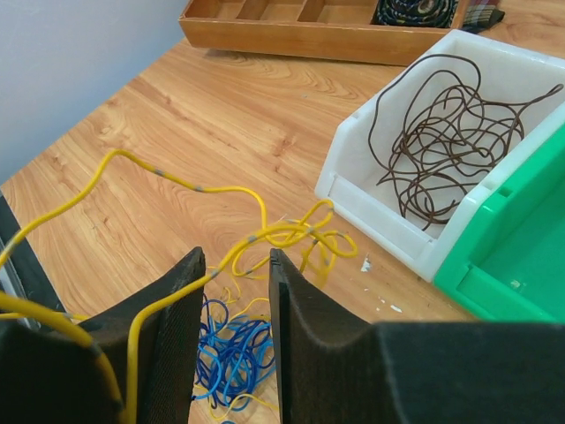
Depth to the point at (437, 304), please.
Relative to the camera, the point at (437, 304) sits at a depth of 29.2 cm.
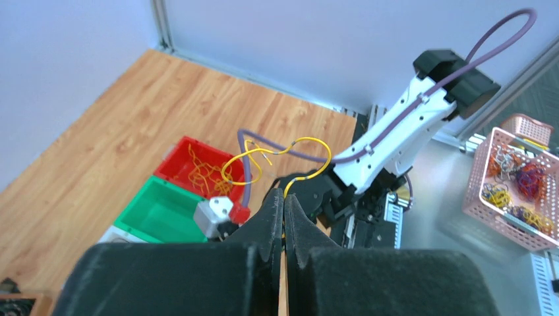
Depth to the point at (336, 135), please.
Relative to the camera, the point at (336, 135) sits at a depth of 83.3 cm.
